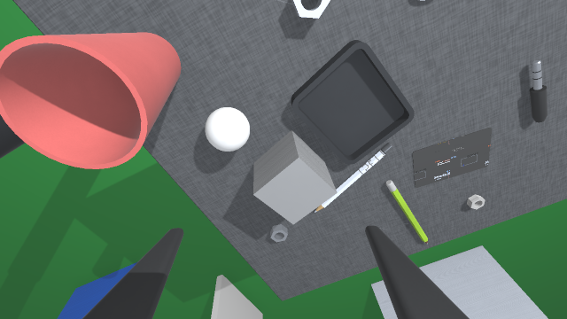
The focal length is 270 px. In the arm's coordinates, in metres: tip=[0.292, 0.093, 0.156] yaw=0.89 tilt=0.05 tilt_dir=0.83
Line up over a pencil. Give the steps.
Pencil: at (358, 174)
Where the gripper would land: (265, 103)
Error right in the image: about 0.100 m
Error up in the image: about -0.081 m
Image right, in the arm's axes = (cos(yaw), sin(yaw)) = (cos(0.89), sin(0.89)) = (0.629, 0.777)
Image up, in the arm's axes = (-sin(yaw), cos(yaw)) = (-0.777, 0.629)
Move = error right * image right + error up * image up = 0.100 * (0.629, 0.777) + (-0.081) * (-0.777, 0.629) = (0.126, 0.027) m
Target = tip + move = (0.292, 0.093) + (0.126, 0.027) = (0.418, 0.120) m
Distance to move = sqrt(0.126^2 + 0.027^2) = 0.129 m
Lined up before moving (within 0.02 m)? 0.129 >= 0.02, so no
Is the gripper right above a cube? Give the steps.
Cube: at (292, 178)
Where the gripper would land: (265, 103)
Error right in the image: about 0.021 m
Error up in the image: about -0.050 m
Image right, in the arm's axes = (cos(yaw), sin(yaw)) = (cos(0.89), sin(0.89)) = (0.629, 0.777)
Image up, in the arm's axes = (-sin(yaw), cos(yaw)) = (-0.777, 0.629)
Move = error right * image right + error up * image up = 0.021 * (0.629, 0.777) + (-0.050) * (-0.777, 0.629) = (0.052, -0.015) m
Target = tip + move = (0.292, 0.093) + (0.052, -0.015) = (0.344, 0.078) m
Distance to move = sqrt(0.052^2 + (-0.015)^2) = 0.054 m
Lined up (within 0.02 m)? 0.054 >= 0.02, so no
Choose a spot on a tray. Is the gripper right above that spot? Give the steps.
Tray: at (353, 103)
Where the gripper would land: (265, 103)
Error right in the image: about 0.084 m
Error up in the image: about 0.000 m
Image right, in the arm's axes = (cos(yaw), sin(yaw)) = (cos(0.89), sin(0.89)) = (0.629, 0.777)
Image up, in the arm's axes = (-sin(yaw), cos(yaw)) = (-0.777, 0.629)
Move = error right * image right + error up * image up = 0.084 * (0.629, 0.777) + 0.000 * (-0.777, 0.629) = (0.053, 0.065) m
Target = tip + move = (0.292, 0.093) + (0.053, 0.065) = (0.345, 0.158) m
Distance to move = sqrt(0.053^2 + 0.065^2) = 0.084 m
Lined up (within 0.02 m)? 0.084 >= 0.02, so no
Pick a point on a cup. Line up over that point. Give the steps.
Cup: at (86, 94)
Where the gripper would land: (265, 103)
Error right in the image: about -0.119 m
Error up in the image: about 0.030 m
Image right, in the arm's axes = (cos(yaw), sin(yaw)) = (cos(0.89), sin(0.89)) = (0.629, 0.777)
Image up, in the arm's axes = (-sin(yaw), cos(yaw)) = (-0.777, 0.629)
Move = error right * image right + error up * image up = -0.119 * (0.629, 0.777) + 0.030 * (-0.777, 0.629) = (-0.098, -0.074) m
Target = tip + move = (0.292, 0.093) + (-0.098, -0.074) = (0.194, 0.019) m
Distance to move = sqrt((-0.098)^2 + (-0.074)^2) = 0.123 m
Lined up before moving (within 0.02 m)? 0.123 >= 0.02, so no
